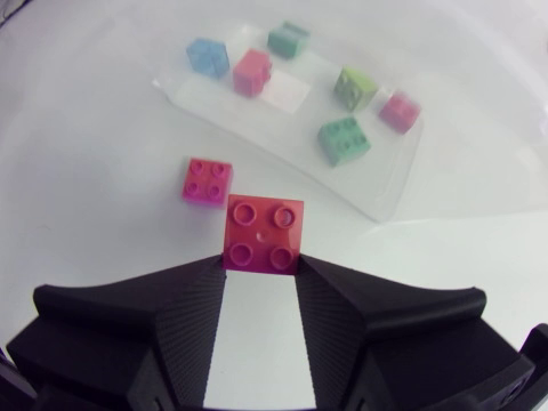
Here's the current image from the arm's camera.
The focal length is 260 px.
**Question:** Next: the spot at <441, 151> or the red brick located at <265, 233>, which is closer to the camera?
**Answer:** The red brick located at <265, 233> is the nearer one.

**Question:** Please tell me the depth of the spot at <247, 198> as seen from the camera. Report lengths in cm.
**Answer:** It's about 10.4 centimeters away.

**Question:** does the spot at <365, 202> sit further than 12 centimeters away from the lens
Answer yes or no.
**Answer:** Yes.

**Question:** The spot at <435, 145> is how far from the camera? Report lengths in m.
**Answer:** Approximately 0.226 meters.

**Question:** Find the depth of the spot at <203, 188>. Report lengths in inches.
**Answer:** About 7.1 inches from the camera.

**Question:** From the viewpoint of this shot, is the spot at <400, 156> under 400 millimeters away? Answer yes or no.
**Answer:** Yes.

